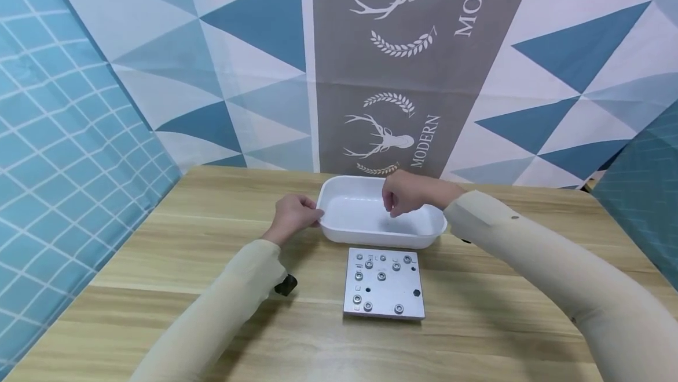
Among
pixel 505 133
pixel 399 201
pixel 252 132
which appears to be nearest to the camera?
pixel 399 201

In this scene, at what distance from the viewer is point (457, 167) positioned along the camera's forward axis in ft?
2.04

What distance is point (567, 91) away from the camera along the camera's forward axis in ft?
1.53

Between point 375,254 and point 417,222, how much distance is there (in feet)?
0.47

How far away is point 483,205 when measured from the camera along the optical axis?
326 millimetres

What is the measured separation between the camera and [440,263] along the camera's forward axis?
0.48 m

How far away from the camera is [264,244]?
36.9 centimetres

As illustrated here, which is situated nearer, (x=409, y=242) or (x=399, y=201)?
(x=399, y=201)

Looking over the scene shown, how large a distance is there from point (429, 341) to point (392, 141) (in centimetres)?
41.5

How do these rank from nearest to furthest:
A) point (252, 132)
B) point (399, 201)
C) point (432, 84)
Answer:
point (399, 201) → point (432, 84) → point (252, 132)

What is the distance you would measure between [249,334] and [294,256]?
0.15 metres

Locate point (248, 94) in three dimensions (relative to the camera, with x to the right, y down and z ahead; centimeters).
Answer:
(-18.0, -21.3, 54.6)

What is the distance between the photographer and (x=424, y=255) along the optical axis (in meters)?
0.50

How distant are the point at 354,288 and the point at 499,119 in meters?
0.45

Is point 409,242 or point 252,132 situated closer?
point 409,242

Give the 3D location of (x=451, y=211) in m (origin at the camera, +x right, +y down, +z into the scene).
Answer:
(0.147, 0.029, 0.343)

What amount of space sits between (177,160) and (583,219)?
929mm

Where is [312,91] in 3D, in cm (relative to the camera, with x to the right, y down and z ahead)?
(-5.1, -20.9, 51.6)

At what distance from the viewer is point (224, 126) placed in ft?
1.98

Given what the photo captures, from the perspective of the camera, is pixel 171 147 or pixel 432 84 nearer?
pixel 432 84

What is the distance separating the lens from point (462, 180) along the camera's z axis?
64.6cm

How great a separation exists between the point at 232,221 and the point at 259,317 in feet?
0.73

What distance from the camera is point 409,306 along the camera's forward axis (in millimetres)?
388
